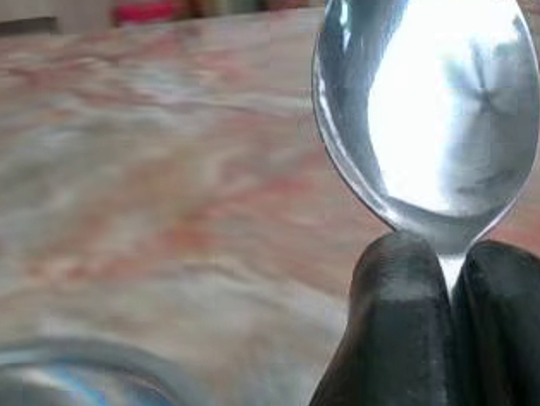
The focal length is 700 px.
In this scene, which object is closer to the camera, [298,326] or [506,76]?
[506,76]

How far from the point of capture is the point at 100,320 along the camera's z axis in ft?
1.097

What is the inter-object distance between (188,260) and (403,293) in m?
0.300

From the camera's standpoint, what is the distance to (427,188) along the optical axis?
0.112 meters

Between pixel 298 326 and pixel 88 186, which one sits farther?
pixel 88 186

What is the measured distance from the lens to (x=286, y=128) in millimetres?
518

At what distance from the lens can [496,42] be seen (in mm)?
117

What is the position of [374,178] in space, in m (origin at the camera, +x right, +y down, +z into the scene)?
(0.017, -0.004, 0.114)

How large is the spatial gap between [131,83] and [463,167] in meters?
0.602

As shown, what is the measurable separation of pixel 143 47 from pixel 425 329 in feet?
2.597

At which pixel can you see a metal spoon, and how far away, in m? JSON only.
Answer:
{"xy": [430, 90], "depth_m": 0.115}

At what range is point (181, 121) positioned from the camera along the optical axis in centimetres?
56.2

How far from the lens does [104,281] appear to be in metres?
0.365

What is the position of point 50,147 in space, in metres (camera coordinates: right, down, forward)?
(-0.161, -0.041, 0.549)

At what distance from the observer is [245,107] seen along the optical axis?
1.874 feet

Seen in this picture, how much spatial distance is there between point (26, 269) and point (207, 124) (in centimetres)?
20.1

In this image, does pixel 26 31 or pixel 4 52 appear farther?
pixel 26 31

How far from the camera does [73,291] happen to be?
0.362 meters
